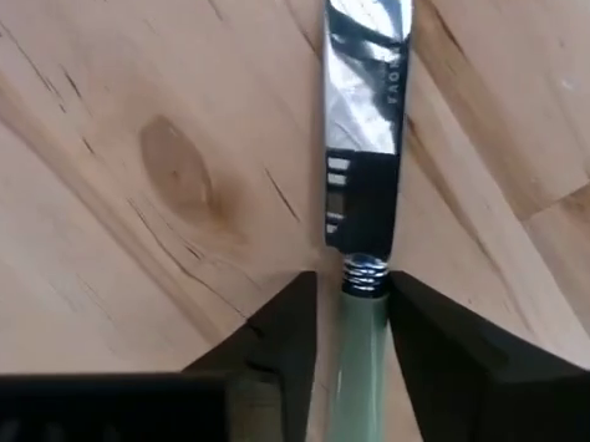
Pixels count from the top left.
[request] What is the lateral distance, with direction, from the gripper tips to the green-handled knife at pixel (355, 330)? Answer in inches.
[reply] Probably 0.1 inches left.
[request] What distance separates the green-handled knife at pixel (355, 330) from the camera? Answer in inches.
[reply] Depth: 3.7 inches.
